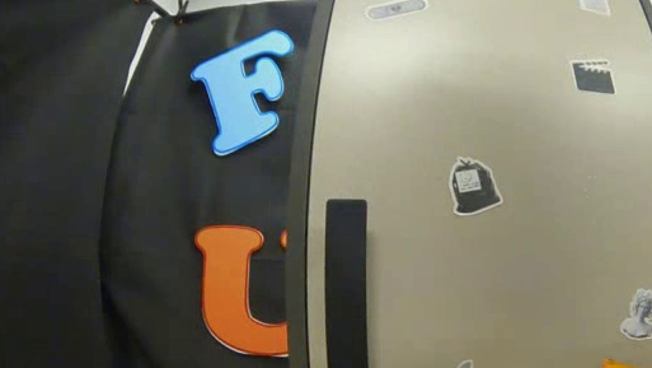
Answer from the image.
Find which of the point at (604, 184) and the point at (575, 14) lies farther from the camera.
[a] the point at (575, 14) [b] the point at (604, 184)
[a] the point at (575, 14)
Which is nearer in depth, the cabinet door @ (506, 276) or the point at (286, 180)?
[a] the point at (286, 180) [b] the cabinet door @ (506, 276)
[b] the cabinet door @ (506, 276)
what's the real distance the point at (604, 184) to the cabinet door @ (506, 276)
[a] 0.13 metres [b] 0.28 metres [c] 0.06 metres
[a] 0.13 metres
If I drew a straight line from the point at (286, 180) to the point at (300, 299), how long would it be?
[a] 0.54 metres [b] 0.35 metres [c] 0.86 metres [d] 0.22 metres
[a] 0.54 metres
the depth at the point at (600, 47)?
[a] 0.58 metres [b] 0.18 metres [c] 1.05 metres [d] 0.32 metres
[d] 0.32 metres
